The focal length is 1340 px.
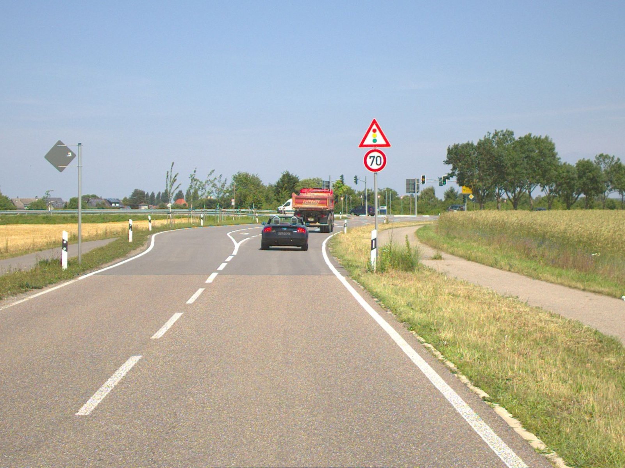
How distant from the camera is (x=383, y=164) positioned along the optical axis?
33472 millimetres

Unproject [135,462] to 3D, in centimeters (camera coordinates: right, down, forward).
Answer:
(-106, 136, 801)

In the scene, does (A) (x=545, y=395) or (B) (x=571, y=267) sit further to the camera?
(B) (x=571, y=267)

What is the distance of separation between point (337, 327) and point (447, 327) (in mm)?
1400

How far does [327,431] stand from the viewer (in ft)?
29.9

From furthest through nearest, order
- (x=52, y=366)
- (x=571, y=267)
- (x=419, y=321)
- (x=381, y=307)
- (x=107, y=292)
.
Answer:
(x=571, y=267) > (x=107, y=292) > (x=381, y=307) > (x=419, y=321) > (x=52, y=366)

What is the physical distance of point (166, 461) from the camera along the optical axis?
8.01m

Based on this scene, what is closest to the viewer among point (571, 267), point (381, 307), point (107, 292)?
point (381, 307)

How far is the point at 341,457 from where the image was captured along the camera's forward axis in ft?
27.0

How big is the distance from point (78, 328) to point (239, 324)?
2090 mm

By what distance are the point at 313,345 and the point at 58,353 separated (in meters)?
2.78

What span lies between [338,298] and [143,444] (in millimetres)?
13974

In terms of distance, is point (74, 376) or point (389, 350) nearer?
point (74, 376)

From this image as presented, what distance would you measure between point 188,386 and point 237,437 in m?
2.53

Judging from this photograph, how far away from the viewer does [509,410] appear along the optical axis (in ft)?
33.9

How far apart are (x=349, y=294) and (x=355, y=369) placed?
10778 millimetres

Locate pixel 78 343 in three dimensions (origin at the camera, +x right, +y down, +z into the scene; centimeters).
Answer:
(-262, 122, 1498)

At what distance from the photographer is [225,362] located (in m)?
13.2

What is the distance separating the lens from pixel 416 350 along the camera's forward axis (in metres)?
14.4

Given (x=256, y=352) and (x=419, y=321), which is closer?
(x=256, y=352)

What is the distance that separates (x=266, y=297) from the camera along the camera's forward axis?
22.5m

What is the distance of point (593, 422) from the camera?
31.8 ft

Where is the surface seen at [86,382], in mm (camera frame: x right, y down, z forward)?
(-1959, 1280, 11583)
